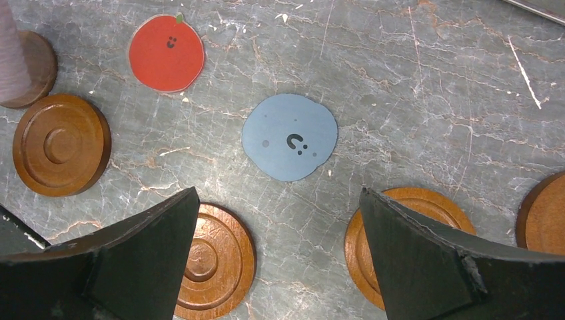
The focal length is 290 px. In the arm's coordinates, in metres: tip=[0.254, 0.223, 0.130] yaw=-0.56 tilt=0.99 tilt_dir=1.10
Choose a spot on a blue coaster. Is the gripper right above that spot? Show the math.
Blue coaster: at (289, 133)
Where the gripper would land: (298, 190)
Gap right in the picture ≈ -0.007 m
Gap up in the picture ≈ 0.055 m
Picture right, in the arm's axes = (cos(yaw), sin(yaw)) = (cos(-0.56), sin(-0.56)) = (0.847, -0.531)
Picture up, in the arm's axes = (-sin(yaw), cos(yaw)) = (0.531, 0.847)
Move = gap right × picture right + gap up × picture up = -0.007 × (0.847, -0.531) + 0.055 × (0.531, 0.847) = (0.023, 0.050) m
Target = tip + move = (0.254, 0.223) + (0.023, 0.050) = (0.277, 0.273) m
Length of the move = √(0.023² + 0.050²) = 0.055 m
Lined up (within 0.02 m)? 0.055 ≥ 0.02, so no
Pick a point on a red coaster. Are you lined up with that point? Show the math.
Red coaster: at (165, 53)
Where the gripper would land: (298, 190)
Gap right in the picture ≈ -0.137 m
Gap up in the picture ≈ 0.143 m
Picture right, in the arm's axes = (cos(yaw), sin(yaw)) = (cos(-0.56), sin(-0.56)) = (0.847, -0.531)
Picture up, in the arm's axes = (-sin(yaw), cos(yaw)) = (0.531, 0.847)
Move = gap right × picture right + gap up × picture up = -0.137 × (0.847, -0.531) + 0.143 × (0.531, 0.847) = (-0.040, 0.194) m
Target = tip + move = (0.254, 0.223) + (-0.040, 0.194) = (0.214, 0.417) m
Length of the move = √((-0.040)² + 0.194²) = 0.198 m
Lined up (within 0.02 m)? 0.198 ≥ 0.02, so no
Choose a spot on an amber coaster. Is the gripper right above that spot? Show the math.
Amber coaster: at (420, 199)
Where the gripper would land: (298, 190)
Gap right in the picture ≈ 0.106 m
Gap up in the picture ≈ -0.008 m
Picture right, in the arm's axes = (cos(yaw), sin(yaw)) = (cos(-0.56), sin(-0.56)) = (0.847, -0.531)
Picture up, in the arm's axes = (-sin(yaw), cos(yaw)) = (0.531, 0.847)
Move = gap right × picture right + gap up × picture up = 0.106 × (0.847, -0.531) + (-0.008) × (0.531, 0.847) = (0.086, -0.063) m
Target = tip + move = (0.254, 0.223) + (0.086, -0.063) = (0.340, 0.160) m
Length of the move = √(0.086² + (-0.063)²) = 0.107 m
Lined up (within 0.02 m)? 0.107 ≥ 0.02, so no
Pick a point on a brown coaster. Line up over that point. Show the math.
Brown coaster: at (61, 147)
Where the gripper would land: (298, 190)
Gap right in the picture ≈ -0.252 m
Gap up in the picture ≈ 0.046 m
Picture right, in the arm's axes = (cos(yaw), sin(yaw)) = (cos(-0.56), sin(-0.56)) = (0.847, -0.531)
Picture up, in the arm's axes = (-sin(yaw), cos(yaw)) = (0.531, 0.847)
Move = gap right × picture right + gap up × picture up = -0.252 × (0.847, -0.531) + 0.046 × (0.531, 0.847) = (-0.189, 0.173) m
Target = tip + move = (0.254, 0.223) + (-0.189, 0.173) = (0.065, 0.396) m
Length of the move = √((-0.189)² + 0.173²) = 0.256 m
Lined up before the move (within 0.02 m)? 0.256 ≥ 0.02, so no
